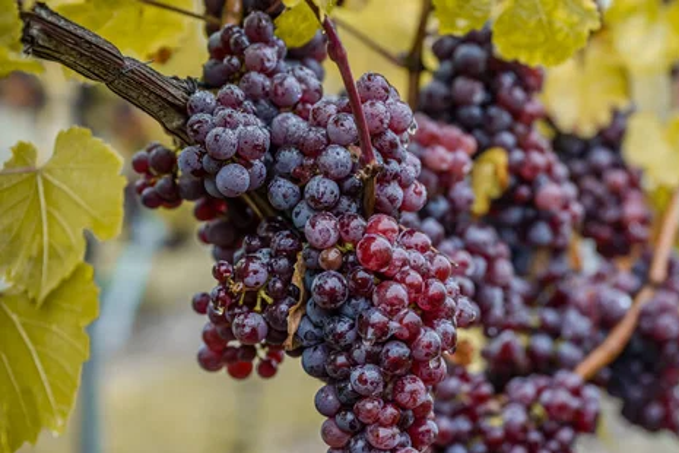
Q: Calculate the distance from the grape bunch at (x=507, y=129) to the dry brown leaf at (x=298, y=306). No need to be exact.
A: The distance is about 0.23 m.
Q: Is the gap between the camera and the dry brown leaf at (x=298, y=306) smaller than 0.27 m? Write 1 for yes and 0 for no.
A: 0
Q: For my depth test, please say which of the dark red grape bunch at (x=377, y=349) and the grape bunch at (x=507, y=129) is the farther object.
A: My answer is the grape bunch.
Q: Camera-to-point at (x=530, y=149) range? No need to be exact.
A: 0.74 m or so.
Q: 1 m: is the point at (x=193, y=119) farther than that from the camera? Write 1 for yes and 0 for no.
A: 0
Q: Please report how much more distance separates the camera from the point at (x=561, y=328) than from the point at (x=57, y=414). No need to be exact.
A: Depth difference is 0.17 m.
